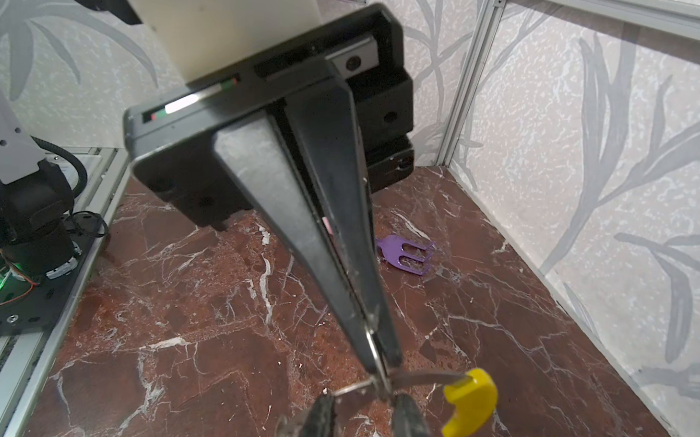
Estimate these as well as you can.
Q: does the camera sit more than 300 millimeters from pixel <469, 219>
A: yes
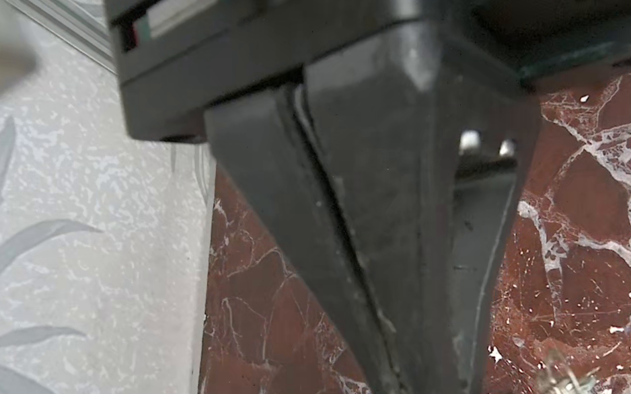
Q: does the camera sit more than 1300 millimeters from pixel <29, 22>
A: no
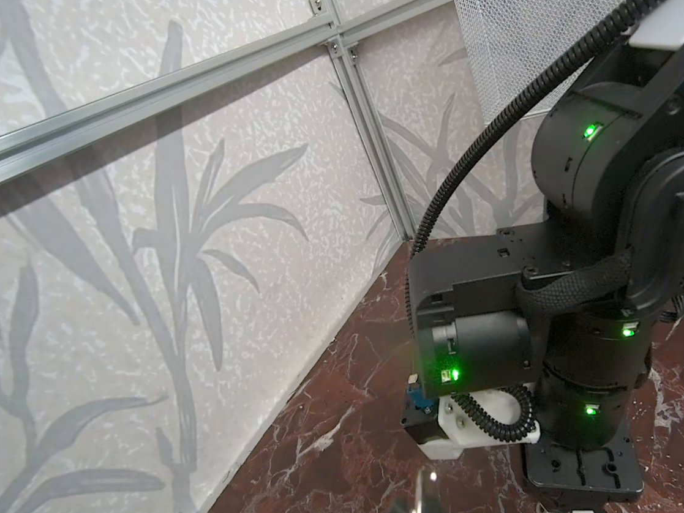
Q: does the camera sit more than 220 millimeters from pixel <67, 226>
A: yes
